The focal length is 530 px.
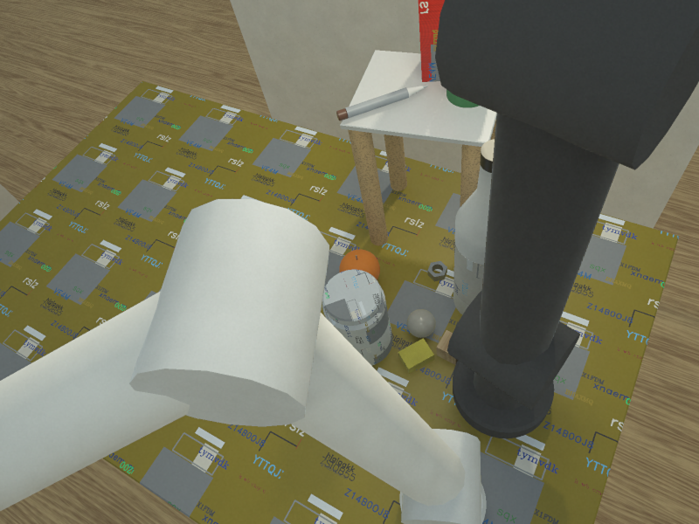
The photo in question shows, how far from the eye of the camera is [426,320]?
2.376 feet

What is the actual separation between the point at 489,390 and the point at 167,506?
1135mm

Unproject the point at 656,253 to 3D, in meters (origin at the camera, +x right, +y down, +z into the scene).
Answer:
(0.443, -0.012, 0.767)

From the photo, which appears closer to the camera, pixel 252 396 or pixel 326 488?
pixel 252 396

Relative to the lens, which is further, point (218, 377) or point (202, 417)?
point (202, 417)

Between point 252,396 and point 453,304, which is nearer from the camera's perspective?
point 252,396

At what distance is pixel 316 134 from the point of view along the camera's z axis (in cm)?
100.7

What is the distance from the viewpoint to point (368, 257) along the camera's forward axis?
2.548 feet

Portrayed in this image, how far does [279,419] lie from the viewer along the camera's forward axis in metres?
0.240

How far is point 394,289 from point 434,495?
0.385m

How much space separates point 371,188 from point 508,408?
1.096 ft

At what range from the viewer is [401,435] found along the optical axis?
352 mm

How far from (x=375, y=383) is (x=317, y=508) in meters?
0.411

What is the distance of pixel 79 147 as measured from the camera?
1.094 meters

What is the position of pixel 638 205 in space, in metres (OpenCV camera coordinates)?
(0.665, -0.130, 1.226)

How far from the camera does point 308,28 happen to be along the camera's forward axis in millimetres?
1293

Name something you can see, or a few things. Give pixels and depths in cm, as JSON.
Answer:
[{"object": "jar", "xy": [359, 313], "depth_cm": 62.8}, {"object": "block", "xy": [416, 355], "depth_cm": 72.0}, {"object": "marker", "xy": [377, 102], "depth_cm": 63.9}, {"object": "nut", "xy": [439, 266], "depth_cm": 80.1}]

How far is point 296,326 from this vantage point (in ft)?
0.724
